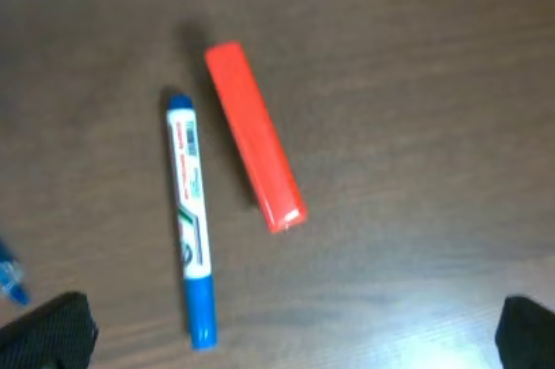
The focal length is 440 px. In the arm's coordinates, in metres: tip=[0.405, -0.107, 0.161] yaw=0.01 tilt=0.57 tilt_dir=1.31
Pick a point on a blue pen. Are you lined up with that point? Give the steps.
Blue pen: at (182, 114)
Going straight down, the gripper lands at: (251, 244)
Offset right in the image ~ -0.040 m
Offset up in the image ~ 0.073 m
Image right, in the arm's axes = (cos(yaw), sin(yaw)) = (cos(0.01), sin(0.01)) = (1.000, 0.010)
Image up, in the arm's axes = (-sin(yaw), cos(yaw)) = (-0.010, 1.000)
Move = offset right * image right + offset up * image up = -0.040 * (1.000, 0.010) + 0.073 * (-0.010, 1.000) = (-0.041, 0.073) m
Target = tip + move = (0.405, -0.107) + (-0.041, 0.073) = (0.364, -0.034) m
Length of the move = sqrt((-0.041)**2 + 0.073**2) = 0.084 m
Lined up (within 0.02 m)? 0.084 >= 0.02, so no
